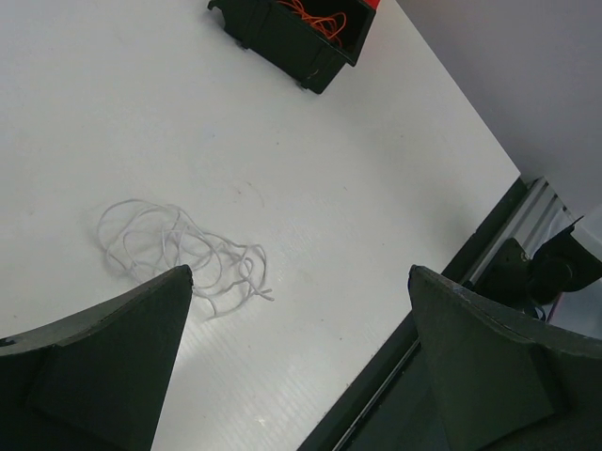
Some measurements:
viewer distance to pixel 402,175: 20.6 in
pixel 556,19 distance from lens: 22.5 in
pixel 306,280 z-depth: 15.7 in
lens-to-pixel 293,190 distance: 16.8 in
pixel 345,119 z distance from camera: 19.9 in
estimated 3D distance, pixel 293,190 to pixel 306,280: 4.2 in
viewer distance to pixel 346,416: 14.7 in
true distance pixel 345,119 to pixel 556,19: 15.3 in
